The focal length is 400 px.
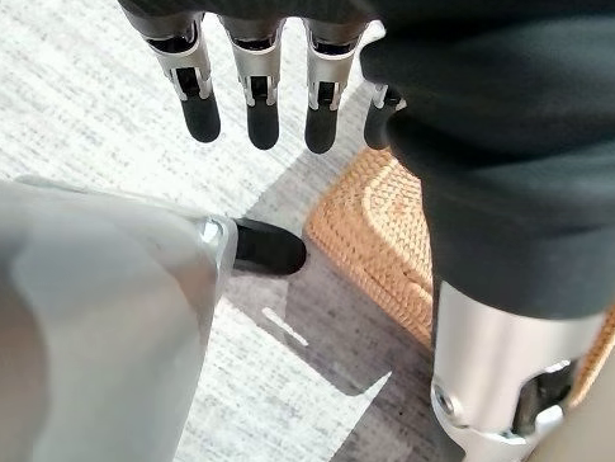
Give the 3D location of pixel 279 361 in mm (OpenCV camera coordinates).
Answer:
(-39, 178, 544)

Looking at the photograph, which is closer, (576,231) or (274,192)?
(576,231)

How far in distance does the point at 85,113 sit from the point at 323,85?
48.5 cm

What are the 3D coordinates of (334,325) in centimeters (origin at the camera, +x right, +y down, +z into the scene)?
(3.7, 13.4, 56.6)

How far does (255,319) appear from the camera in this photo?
541mm

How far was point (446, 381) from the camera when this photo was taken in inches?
3.33

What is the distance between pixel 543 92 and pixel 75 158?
0.57 m

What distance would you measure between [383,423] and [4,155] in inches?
24.58

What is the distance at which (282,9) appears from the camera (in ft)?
0.27

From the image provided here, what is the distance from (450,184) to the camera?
0.06 metres

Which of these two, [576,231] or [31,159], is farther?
[31,159]

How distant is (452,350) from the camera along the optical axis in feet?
0.26

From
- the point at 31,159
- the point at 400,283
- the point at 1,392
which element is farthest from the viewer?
the point at 31,159

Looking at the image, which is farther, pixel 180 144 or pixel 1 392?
pixel 180 144

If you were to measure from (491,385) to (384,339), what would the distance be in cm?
52.6

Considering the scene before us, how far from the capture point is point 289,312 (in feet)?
1.81

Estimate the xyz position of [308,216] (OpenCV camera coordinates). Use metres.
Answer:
(0.001, -0.021, 0.568)

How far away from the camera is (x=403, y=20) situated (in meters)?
0.06

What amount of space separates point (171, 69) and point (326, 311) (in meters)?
0.47

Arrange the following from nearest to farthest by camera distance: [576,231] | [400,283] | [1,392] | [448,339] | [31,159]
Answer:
[576,231] < [448,339] < [1,392] < [400,283] < [31,159]

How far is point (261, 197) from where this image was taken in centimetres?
55.5

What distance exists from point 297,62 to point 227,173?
19.7cm

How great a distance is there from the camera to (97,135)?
51.6 centimetres
